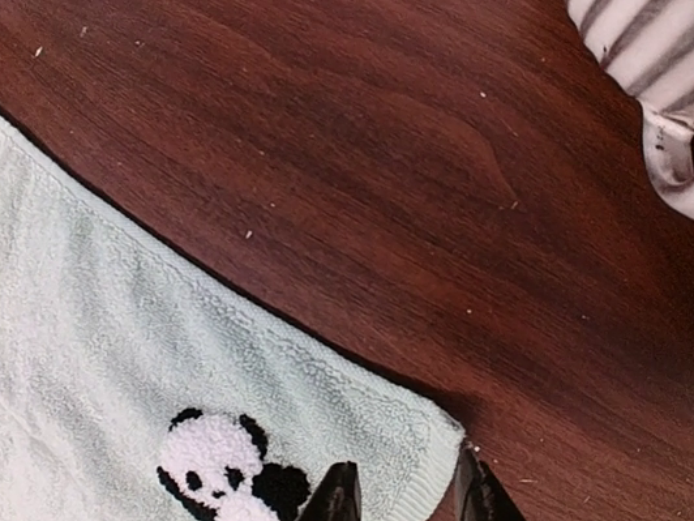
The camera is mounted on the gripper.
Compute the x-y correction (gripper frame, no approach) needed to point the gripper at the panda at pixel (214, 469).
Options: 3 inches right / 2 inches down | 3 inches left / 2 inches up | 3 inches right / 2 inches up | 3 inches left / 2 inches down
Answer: 3 inches left / 2 inches down
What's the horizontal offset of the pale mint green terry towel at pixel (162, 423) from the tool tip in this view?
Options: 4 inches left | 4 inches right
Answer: 4 inches left
